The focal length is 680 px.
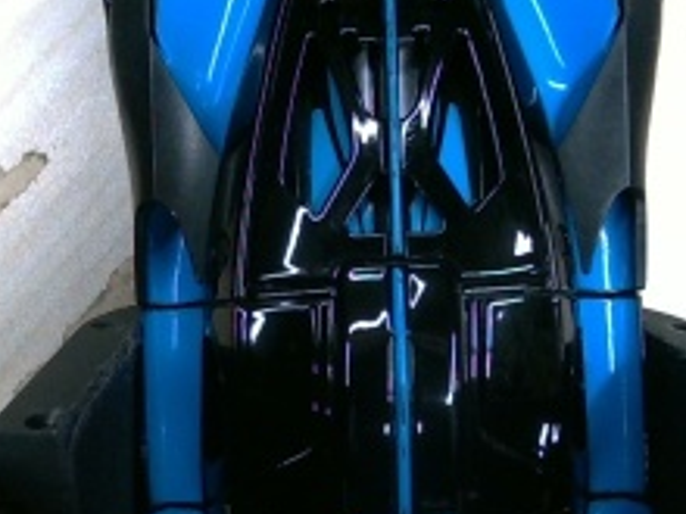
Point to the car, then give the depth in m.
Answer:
[388, 316], 0.063 m

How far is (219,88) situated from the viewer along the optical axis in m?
0.07

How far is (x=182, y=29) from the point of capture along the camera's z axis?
6.6 centimetres

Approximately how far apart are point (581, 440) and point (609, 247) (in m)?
0.02

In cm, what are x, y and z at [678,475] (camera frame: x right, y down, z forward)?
(3.7, 2.4, 7.4)

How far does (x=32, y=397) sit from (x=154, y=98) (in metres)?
0.03

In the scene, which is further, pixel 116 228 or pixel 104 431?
pixel 116 228

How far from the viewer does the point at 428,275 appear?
64mm

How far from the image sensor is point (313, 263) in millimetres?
65

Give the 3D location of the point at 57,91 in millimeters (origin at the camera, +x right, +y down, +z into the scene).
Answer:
(-46, -26, 109)

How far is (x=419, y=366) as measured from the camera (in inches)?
2.49

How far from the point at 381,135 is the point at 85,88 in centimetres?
6.4

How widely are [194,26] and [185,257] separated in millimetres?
22

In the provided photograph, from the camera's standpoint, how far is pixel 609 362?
70mm

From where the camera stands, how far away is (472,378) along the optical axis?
65 mm

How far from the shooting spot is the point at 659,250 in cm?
10.8

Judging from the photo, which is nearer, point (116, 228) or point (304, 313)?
point (304, 313)
